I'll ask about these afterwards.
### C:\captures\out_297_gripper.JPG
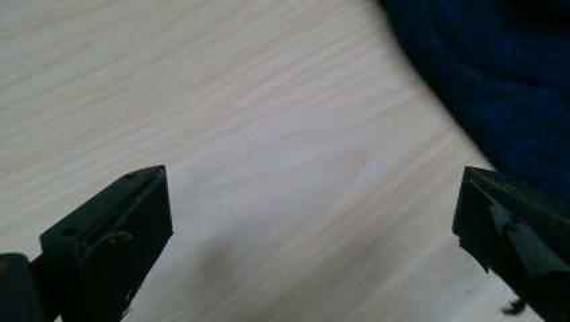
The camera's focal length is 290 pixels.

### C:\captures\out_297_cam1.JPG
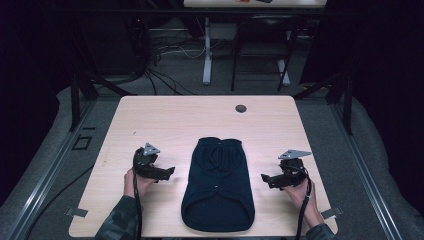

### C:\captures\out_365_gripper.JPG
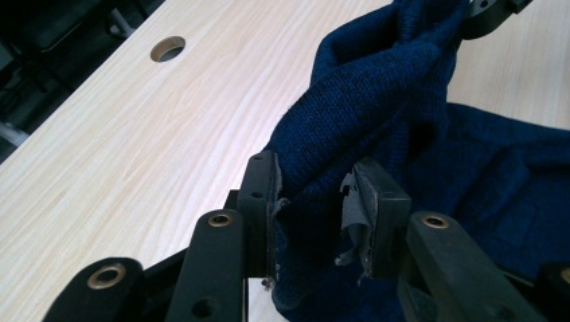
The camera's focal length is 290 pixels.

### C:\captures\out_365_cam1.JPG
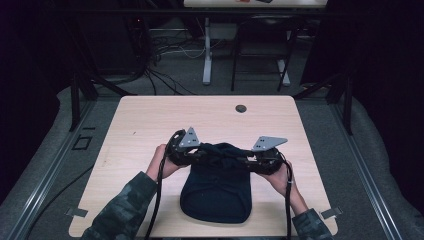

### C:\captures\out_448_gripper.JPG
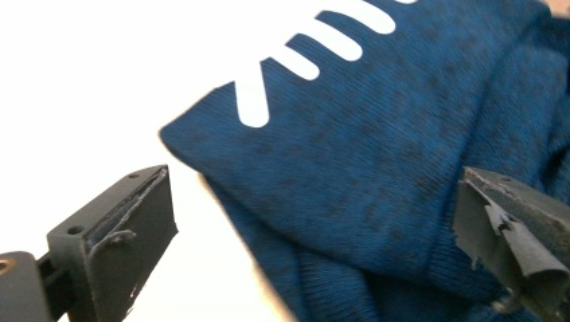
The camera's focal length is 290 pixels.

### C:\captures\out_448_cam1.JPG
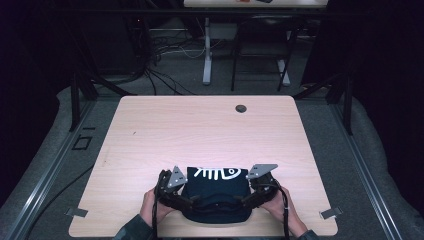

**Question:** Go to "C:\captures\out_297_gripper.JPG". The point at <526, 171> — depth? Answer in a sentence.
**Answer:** Looking through the camera, the point at <526, 171> is about 13.2 centimetres away.

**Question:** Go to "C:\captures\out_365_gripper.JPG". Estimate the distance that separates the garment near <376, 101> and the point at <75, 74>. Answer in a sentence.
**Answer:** The Euclidean distance from the garment near <376, 101> to the point at <75, 74> measures 186.4 centimetres.

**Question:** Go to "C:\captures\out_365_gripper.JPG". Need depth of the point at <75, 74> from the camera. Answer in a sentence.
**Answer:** The photo places the point at <75, 74> at a depth of 152.2 centimetres.

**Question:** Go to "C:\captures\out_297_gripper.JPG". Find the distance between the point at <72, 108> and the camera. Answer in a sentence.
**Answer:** Relative to the camera, the point at <72, 108> sits at a depth of 14.7 centimetres.

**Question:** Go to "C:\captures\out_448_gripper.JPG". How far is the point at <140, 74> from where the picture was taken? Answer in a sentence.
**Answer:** Relative to the camera, the point at <140, 74> sits at a depth of 20.0 centimetres.

